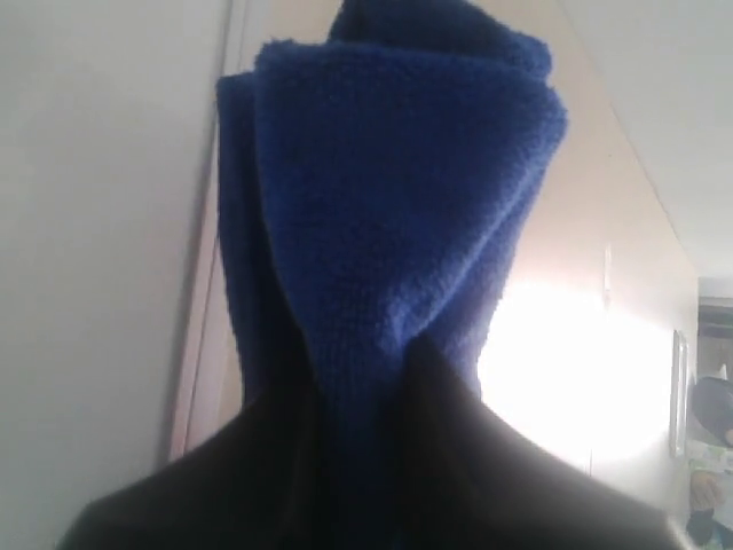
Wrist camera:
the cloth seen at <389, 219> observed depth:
10.5 centimetres.
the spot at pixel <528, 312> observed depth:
39.8 centimetres.
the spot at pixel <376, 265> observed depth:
10.3 centimetres.
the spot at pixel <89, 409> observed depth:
13.6 centimetres.
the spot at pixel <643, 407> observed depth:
76.8 centimetres.
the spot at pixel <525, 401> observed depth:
38.9 centimetres.
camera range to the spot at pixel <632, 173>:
73.3 centimetres.
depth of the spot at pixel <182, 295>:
15.7 centimetres.
